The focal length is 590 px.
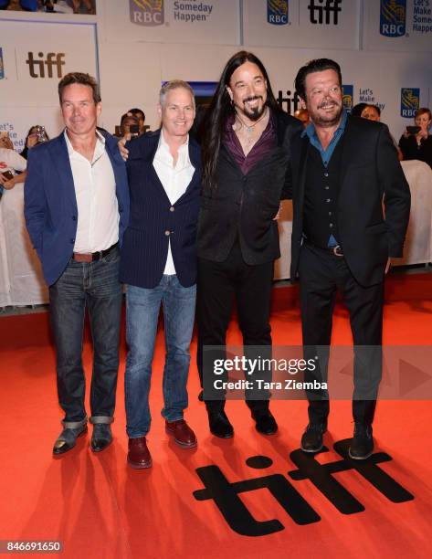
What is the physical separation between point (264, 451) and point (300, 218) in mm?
1219

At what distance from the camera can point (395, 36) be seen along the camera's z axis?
10945mm

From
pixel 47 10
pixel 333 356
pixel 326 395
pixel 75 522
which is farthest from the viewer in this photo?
pixel 47 10

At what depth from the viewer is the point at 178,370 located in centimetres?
308

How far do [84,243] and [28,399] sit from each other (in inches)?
56.0

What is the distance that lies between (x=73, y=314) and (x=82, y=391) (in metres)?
0.47

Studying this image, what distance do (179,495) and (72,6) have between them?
8.22 metres

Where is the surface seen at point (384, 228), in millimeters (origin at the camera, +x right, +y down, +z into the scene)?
(789, -238, 2756)

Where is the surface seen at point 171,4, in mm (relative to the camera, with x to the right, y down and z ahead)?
(-713, -4385, 9344)

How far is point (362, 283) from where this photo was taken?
2.74 m

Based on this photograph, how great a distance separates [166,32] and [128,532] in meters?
8.59

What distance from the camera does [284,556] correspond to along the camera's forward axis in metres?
2.26

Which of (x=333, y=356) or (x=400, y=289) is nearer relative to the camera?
(x=333, y=356)

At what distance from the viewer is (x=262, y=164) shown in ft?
9.30

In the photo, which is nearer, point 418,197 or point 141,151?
point 141,151

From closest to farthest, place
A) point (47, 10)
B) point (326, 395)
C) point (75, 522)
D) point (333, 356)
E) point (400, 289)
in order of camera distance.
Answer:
1. point (75, 522)
2. point (326, 395)
3. point (333, 356)
4. point (400, 289)
5. point (47, 10)

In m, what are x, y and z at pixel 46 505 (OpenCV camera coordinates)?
(-0.76, 1.01, 2.63)

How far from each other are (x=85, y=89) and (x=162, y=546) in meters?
2.02

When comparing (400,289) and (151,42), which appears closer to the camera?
(400,289)

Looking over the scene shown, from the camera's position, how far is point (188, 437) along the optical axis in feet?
10.2

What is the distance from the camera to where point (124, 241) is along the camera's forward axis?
113 inches

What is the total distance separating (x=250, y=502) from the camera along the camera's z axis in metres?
2.61

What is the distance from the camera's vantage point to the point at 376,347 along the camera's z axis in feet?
9.39
